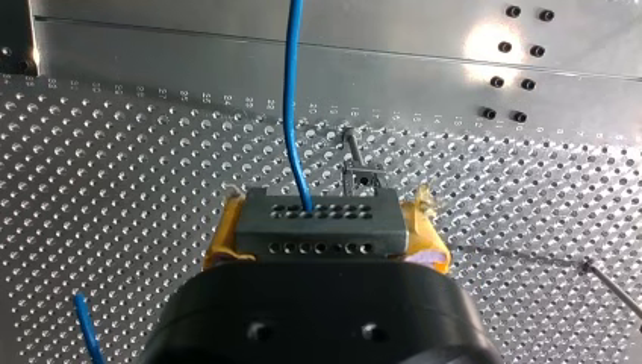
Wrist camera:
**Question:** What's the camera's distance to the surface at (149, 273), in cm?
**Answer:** 52.8 centimetres

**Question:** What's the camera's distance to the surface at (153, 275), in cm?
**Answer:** 52.9 centimetres

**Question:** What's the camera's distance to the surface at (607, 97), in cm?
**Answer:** 45.0 centimetres

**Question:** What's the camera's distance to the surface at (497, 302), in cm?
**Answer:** 54.4 centimetres

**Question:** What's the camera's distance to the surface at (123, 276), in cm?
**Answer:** 53.0 centimetres

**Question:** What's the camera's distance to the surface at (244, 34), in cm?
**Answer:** 42.7 centimetres

